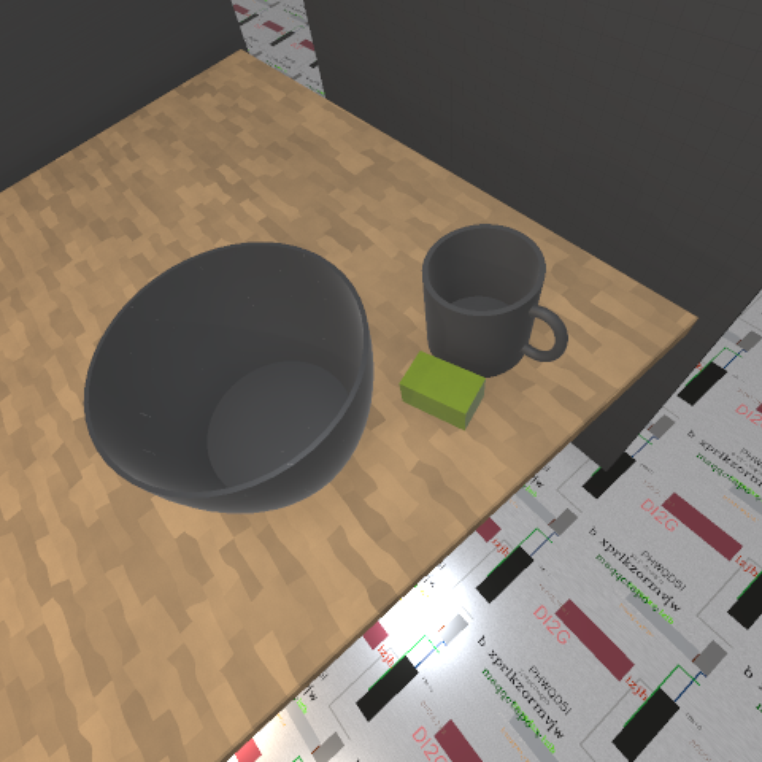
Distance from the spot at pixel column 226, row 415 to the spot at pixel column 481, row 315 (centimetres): 26.3
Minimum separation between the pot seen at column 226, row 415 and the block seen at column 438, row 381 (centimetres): 2.9
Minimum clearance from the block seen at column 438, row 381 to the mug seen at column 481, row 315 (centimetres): 1.0
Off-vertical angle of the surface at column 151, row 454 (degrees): 12
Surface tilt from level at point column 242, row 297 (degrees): 80
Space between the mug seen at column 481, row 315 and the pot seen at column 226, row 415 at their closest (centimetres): 5.9
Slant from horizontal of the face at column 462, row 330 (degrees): 90
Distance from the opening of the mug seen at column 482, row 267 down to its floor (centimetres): 9.2
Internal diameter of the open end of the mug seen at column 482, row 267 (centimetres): 8.8
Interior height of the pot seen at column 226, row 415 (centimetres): 13.3
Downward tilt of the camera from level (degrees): 60
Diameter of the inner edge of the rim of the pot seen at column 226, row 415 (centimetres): 20.6
